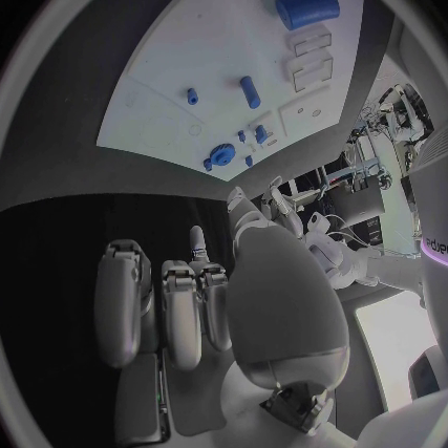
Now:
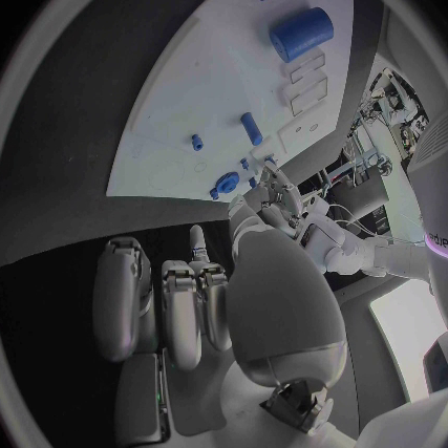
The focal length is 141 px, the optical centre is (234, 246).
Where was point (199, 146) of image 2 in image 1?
[194, 100]
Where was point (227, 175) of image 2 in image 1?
[222, 146]
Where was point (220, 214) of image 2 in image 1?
[214, 192]
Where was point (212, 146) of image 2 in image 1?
[208, 106]
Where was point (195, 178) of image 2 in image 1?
[189, 142]
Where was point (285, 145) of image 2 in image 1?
[286, 126]
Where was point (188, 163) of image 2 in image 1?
[182, 122]
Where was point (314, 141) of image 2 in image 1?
[315, 129]
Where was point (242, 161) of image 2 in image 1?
[240, 133]
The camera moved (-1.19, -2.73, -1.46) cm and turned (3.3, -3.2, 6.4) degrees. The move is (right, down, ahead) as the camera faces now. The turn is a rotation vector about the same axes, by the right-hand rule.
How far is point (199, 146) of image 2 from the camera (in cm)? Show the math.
In image 1: (194, 100)
Lens distortion: too large to triangulate
Depth by eye ≈ 15.8 cm
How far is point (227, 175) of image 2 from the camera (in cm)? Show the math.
In image 1: (222, 146)
Lens distortion: too large to triangulate
Depth by eye ≈ 30.2 cm
